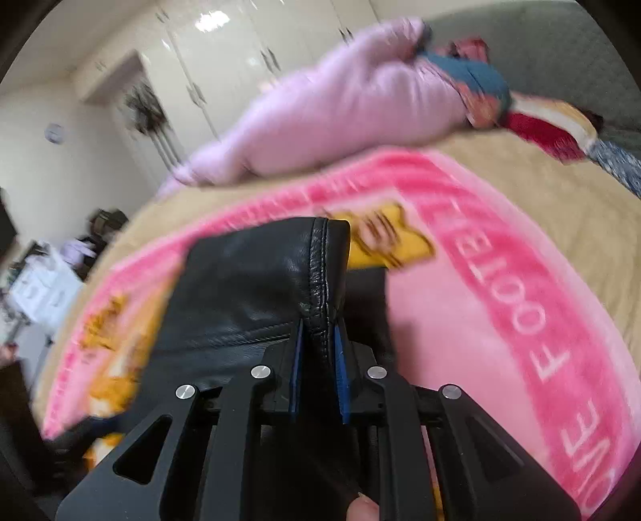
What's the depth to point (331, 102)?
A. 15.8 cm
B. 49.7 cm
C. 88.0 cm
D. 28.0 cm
B
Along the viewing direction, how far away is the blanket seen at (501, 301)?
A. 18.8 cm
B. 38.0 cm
A
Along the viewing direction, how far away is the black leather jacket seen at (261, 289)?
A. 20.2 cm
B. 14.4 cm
B
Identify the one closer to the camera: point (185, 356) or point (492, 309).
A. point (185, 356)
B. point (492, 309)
A
